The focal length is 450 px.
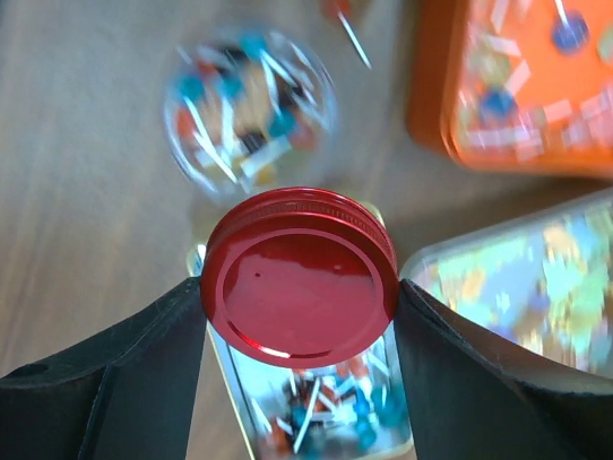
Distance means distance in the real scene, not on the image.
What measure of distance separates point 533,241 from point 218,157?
0.809 feet

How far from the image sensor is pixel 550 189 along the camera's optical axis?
0.325m

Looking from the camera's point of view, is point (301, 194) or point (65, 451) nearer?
point (65, 451)

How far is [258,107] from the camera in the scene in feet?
0.707

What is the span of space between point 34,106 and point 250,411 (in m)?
0.256

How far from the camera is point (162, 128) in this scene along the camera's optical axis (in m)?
0.270

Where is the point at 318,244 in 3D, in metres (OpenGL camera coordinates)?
(0.003, -0.004, -0.131)

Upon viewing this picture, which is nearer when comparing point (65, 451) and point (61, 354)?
point (65, 451)

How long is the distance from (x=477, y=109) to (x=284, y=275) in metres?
0.217

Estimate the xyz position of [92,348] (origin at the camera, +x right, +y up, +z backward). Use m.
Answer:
(-0.042, -0.023, -0.087)

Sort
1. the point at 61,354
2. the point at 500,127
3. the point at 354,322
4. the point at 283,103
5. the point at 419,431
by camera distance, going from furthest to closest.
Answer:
the point at 500,127 → the point at 283,103 → the point at 354,322 → the point at 419,431 → the point at 61,354

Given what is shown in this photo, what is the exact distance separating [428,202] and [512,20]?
0.127 meters

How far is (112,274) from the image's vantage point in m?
0.294

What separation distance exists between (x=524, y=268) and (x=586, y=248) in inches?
1.97

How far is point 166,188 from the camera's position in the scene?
0.926 ft

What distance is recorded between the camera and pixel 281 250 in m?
0.132

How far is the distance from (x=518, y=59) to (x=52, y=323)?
35.7 cm

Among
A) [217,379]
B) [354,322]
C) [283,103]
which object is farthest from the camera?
[217,379]

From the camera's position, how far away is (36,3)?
23.9 centimetres

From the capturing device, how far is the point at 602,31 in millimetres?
294

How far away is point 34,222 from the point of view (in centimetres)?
27.5

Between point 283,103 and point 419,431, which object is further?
point 283,103

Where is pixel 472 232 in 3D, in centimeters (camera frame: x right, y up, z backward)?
(11.7, -0.2, -31.3)
